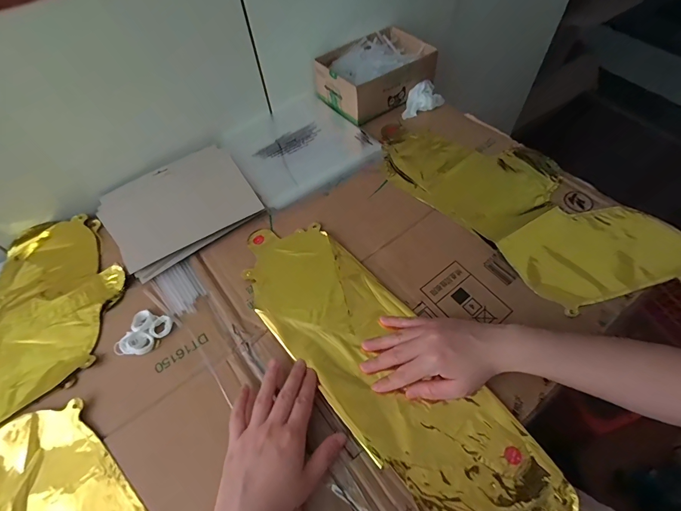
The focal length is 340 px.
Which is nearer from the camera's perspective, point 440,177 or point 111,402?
point 111,402

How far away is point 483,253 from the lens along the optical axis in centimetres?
45.4

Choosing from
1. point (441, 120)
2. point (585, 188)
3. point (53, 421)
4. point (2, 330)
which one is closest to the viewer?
point (53, 421)

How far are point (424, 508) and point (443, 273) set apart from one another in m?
0.250

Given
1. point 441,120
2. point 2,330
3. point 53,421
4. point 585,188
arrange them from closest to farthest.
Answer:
point 53,421 → point 2,330 → point 585,188 → point 441,120

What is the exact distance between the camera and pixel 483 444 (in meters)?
0.338

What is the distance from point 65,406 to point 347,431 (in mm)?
302

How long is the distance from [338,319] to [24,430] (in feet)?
1.136

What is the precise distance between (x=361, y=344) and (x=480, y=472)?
0.535 feet

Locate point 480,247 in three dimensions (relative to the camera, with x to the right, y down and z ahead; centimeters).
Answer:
(18.6, -1.1, 45.9)

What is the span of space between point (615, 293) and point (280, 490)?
438 mm

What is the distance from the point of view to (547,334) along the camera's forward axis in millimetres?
355

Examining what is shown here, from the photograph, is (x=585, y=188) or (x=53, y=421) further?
(x=585, y=188)

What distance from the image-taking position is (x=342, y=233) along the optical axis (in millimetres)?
474

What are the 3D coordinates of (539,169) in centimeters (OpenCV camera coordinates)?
(31.4, -13.6, 54.3)

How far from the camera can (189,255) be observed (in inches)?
18.74

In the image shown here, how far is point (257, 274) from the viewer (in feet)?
1.454

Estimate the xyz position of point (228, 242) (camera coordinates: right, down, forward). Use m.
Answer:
(-0.157, -0.018, 0.483)

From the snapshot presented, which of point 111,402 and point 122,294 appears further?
point 122,294

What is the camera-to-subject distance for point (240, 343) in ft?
1.322

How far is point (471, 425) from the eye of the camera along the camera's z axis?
0.348 m

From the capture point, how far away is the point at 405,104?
0.631m

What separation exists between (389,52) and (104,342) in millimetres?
645
